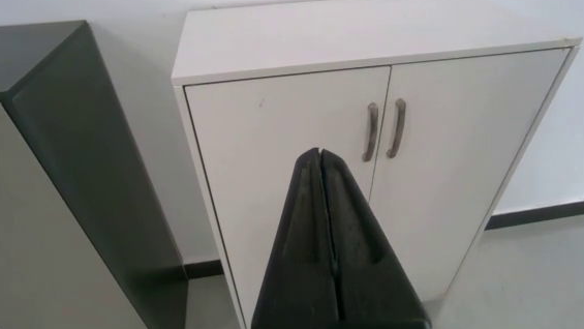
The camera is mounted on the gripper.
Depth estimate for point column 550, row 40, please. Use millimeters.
434
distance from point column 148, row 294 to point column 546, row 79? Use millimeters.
780
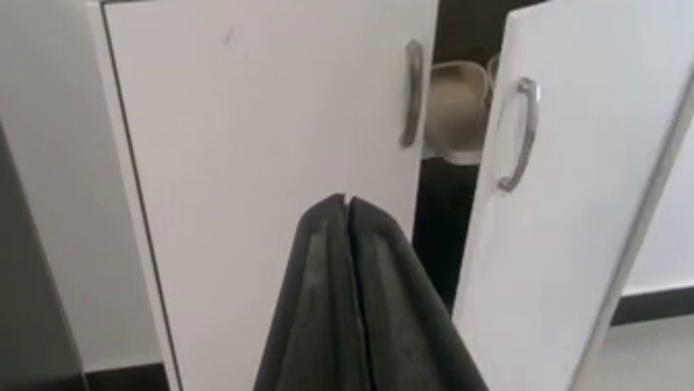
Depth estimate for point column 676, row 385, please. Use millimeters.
1189
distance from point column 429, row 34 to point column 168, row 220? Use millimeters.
262
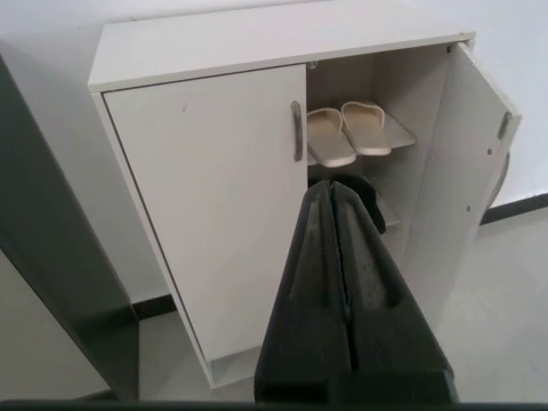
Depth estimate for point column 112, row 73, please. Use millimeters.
444
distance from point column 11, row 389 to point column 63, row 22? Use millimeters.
654
